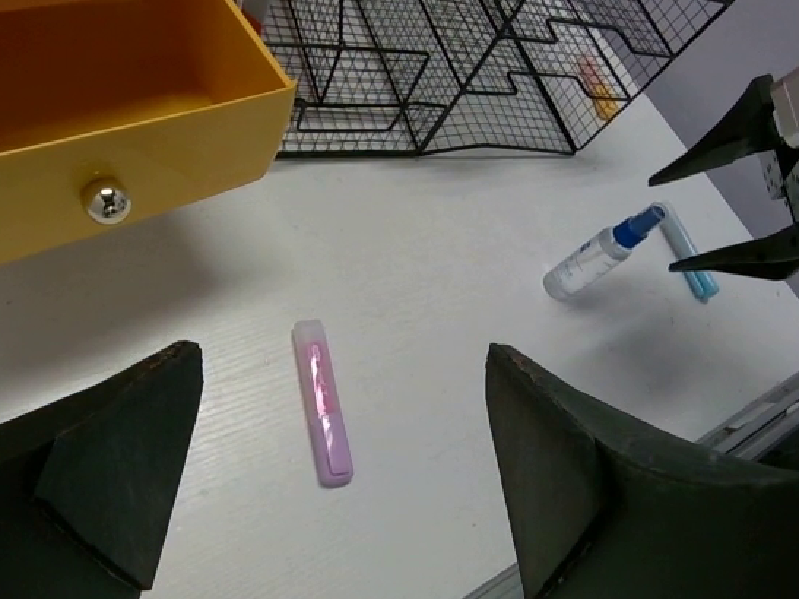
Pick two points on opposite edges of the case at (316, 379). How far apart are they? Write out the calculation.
Real span ≈ 12.1 cm
Opposite edges: (305, 320), (338, 486)
Span in pixels = √((338 − 305)² + (486 − 320)²) = 169 px
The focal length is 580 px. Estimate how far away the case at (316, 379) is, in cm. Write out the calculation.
Distance from the camera = focal length × real span ÷ span in pixels = 580 × 12.1 ÷ 169 = 41.5 cm
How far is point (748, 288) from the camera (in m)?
0.67
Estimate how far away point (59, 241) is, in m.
0.29
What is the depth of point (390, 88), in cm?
59.6
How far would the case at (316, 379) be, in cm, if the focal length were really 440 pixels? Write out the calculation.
Distance from the camera = focal length × real span ÷ span in pixels = 440 × 12.1 ÷ 169 = 31.5 cm
